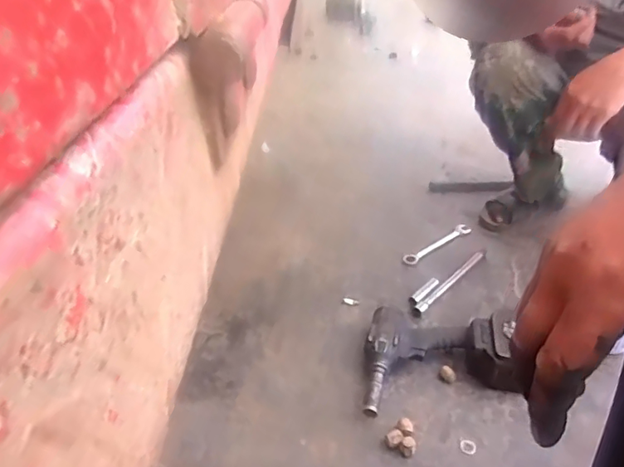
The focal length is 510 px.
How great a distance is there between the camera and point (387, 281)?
3.290 feet

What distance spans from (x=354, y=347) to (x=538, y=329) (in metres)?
0.635

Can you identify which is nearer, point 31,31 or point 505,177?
point 31,31

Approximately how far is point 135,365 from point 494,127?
3.252 ft

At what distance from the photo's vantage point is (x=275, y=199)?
1.250 meters

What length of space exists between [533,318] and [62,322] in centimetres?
24.9

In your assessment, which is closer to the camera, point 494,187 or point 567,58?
point 567,58

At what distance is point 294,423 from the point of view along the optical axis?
2.435 ft

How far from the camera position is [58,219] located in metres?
0.071

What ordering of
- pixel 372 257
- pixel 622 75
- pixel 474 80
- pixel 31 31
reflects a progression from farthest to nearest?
pixel 372 257 > pixel 474 80 > pixel 622 75 > pixel 31 31

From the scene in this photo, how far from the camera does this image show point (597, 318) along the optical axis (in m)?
0.235

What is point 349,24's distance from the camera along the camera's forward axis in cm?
243.5

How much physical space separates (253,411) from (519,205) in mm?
748

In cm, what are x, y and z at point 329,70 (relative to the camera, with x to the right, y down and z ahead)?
(6.6, -61.1, 195.6)

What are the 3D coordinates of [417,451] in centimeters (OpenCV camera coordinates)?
(15.0, 30.8, 70.9)

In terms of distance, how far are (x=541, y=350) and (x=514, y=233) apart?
0.970 metres

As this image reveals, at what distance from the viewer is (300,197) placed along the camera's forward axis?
1.271m

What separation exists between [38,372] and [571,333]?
0.786ft

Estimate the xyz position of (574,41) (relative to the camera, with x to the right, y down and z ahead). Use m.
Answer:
(0.428, -0.312, 0.836)

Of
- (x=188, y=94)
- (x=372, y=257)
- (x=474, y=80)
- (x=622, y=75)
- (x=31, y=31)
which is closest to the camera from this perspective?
(x=31, y=31)

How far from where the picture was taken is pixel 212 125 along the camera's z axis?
0.503 feet

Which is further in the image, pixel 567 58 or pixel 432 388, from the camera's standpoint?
pixel 567 58

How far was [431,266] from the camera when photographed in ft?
3.415
